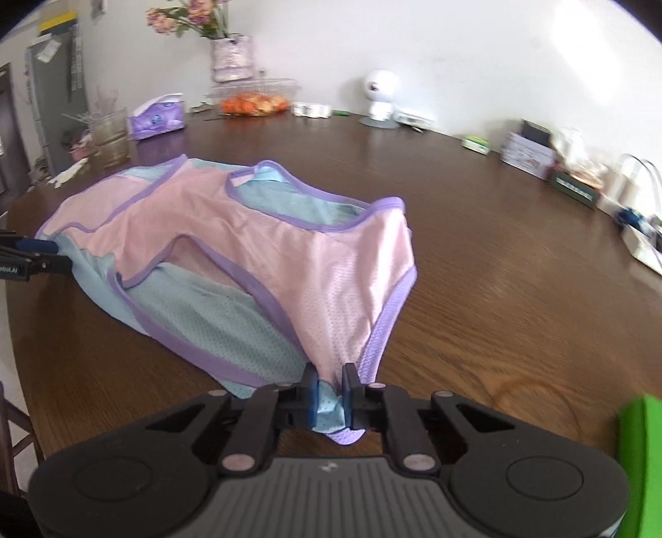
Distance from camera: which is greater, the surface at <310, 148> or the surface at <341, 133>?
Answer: the surface at <341, 133>
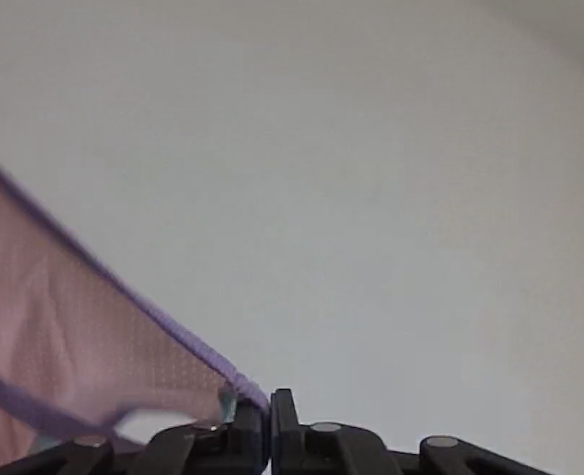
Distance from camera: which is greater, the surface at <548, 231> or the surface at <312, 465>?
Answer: the surface at <548, 231>
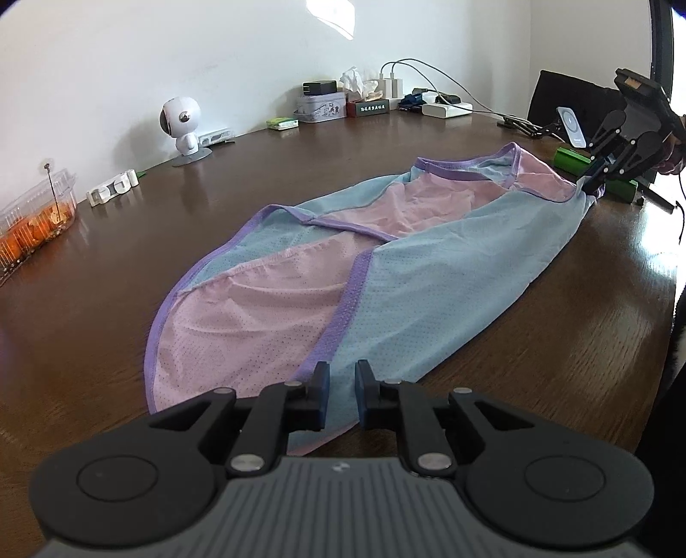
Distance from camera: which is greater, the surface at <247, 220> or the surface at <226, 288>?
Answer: the surface at <247, 220>
